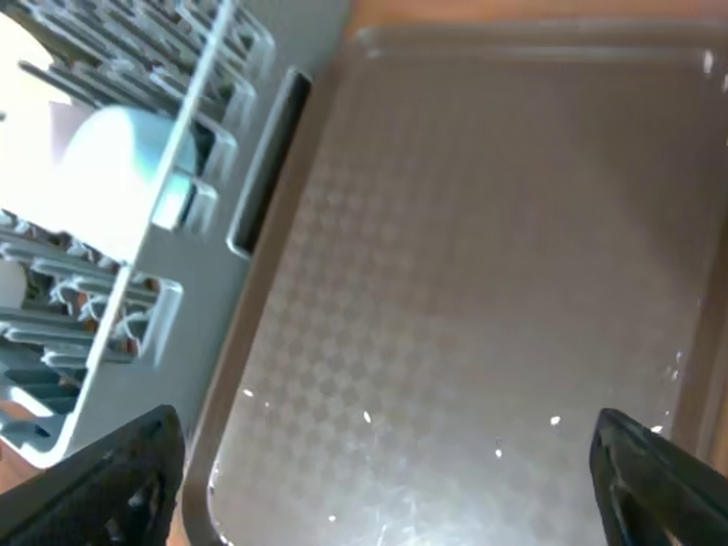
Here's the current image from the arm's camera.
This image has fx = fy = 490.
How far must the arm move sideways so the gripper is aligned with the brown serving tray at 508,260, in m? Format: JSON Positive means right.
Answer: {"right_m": 0.076}
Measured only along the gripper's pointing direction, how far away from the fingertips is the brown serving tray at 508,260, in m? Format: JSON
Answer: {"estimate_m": 0.204}
